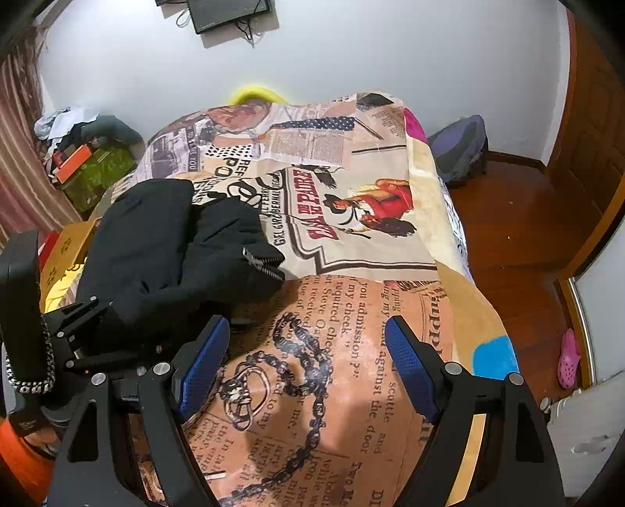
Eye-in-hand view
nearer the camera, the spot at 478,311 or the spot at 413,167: The spot at 478,311.
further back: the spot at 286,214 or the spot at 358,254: The spot at 286,214.
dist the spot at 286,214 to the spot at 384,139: 362mm.
